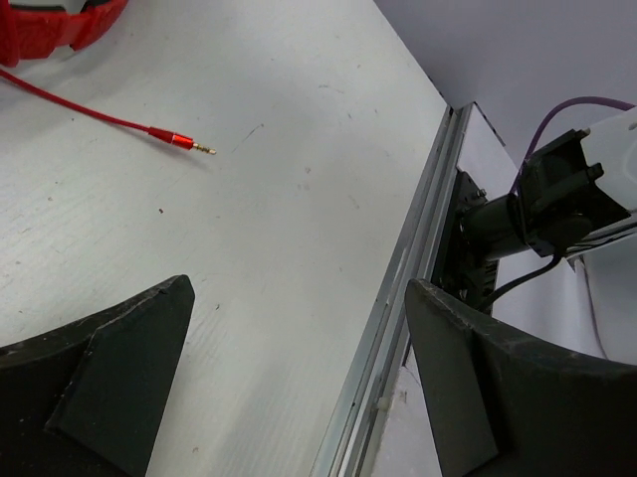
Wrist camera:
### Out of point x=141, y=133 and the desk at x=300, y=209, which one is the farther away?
desk at x=300, y=209

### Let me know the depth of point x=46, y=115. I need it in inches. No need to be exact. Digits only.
7

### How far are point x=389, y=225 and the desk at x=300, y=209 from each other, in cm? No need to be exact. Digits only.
11

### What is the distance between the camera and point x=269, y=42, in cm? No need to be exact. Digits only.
33

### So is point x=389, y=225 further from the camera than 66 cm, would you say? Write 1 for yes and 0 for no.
0

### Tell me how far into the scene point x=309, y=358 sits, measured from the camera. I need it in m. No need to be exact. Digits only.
0.25

